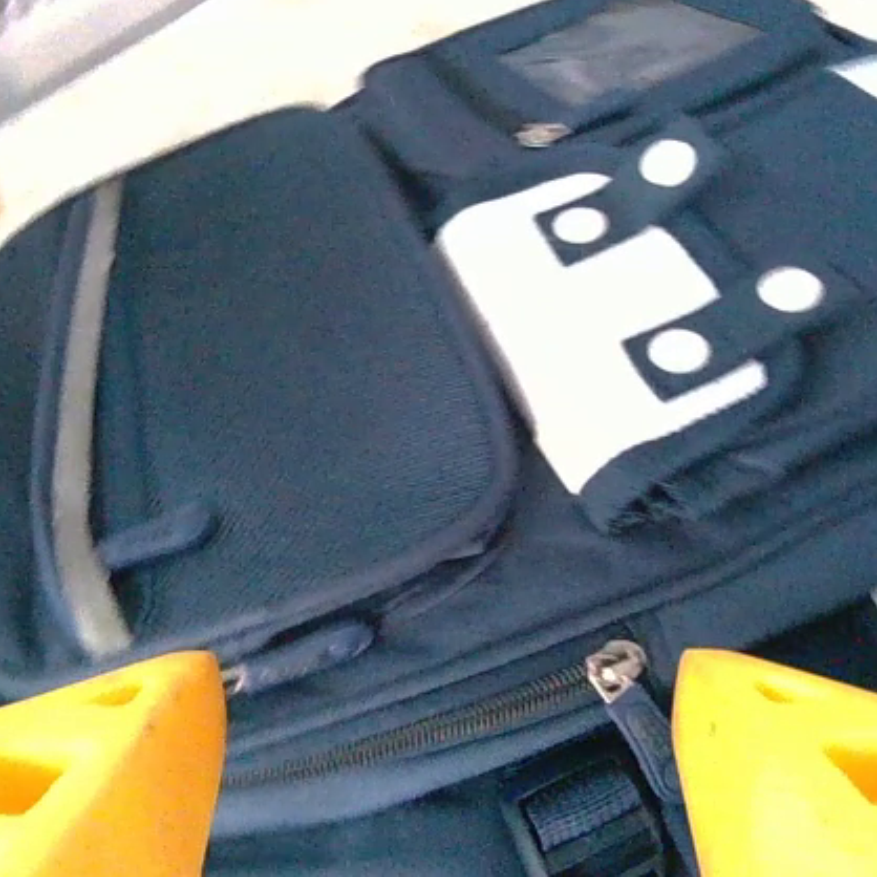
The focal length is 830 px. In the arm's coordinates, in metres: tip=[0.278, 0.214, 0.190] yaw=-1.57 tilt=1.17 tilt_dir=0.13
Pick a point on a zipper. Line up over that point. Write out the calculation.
Zipper: at (609, 672)
Where the gripper would land: (556, 826)
Gap right in the picture ≈ 0.010 m
Gap up in the picture ≈ 0.036 m
Picture right, in the arm's axes = (cos(yaw), sin(yaw)) = (cos(-1.57), sin(-1.57)) = (0.001, -1.000)
Picture up, in the arm's axes = (-sin(yaw), cos(yaw)) = (1.000, 0.001)
Move = gap right × picture right + gap up × picture up = 0.010 × (0.001, -1.000) + 0.036 × (1.000, 0.001) = (0.036, -0.010) m
Goal = tip + move = (0.278, 0.214) + (0.036, -0.010) = (0.314, 0.204) m
Distance to move = √(0.036² + (-0.010)²) = 0.037 m
Lined up before the move (within 0.02 m)? 0.037 ≥ 0.02, so no
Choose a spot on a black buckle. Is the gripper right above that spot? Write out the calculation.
Black buckle: at (578, 804)
Where the gripper would land: (556, 826)
Gap right in the picture ≈ -0.002 m
Gap up in the picture ≈ 0.013 m
Picture right, in the arm's axes = (cos(yaw), sin(yaw)) = (cos(-1.57), sin(-1.57)) = (0.001, -1.000)
Picture up, in the arm's axes = (-sin(yaw), cos(yaw)) = (1.000, 0.001)
Move = gap right × picture right + gap up × picture up = -0.002 × (0.001, -1.000) + 0.013 × (1.000, 0.001) = (0.013, 0.002) m
Goal = tip + move = (0.278, 0.214) + (0.013, 0.002) = (0.291, 0.216) m
Distance to move = √(0.013² + 0.002²) = 0.013 m
Lined up (within 0.02 m)? 0.013 < 0.02, so yes
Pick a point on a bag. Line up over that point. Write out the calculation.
Bag: at (670, 319)
Where the gripper would land: (556, 826)
Gap right in the picture ≈ 0.040 m
Gap up in the picture ≈ 0.124 m
Picture right, in the arm's axes = (cos(yaw), sin(yaw)) = (cos(-1.57), sin(-1.57)) = (0.001, -1.000)
Picture up, in the arm's axes = (-sin(yaw), cos(yaw)) = (1.000, 0.001)
Move = gap right × picture right + gap up × picture up = 0.040 × (0.001, -1.000) + 0.124 × (1.000, 0.001) = (0.124, -0.040) m
Goal = tip + move = (0.278, 0.214) + (0.124, -0.040) = (0.402, 0.174) m
Distance to move = √(0.124² + (-0.040)²) = 0.130 m
Lined up before the move (within 0.02 m)? 0.130 ≥ 0.02, so no
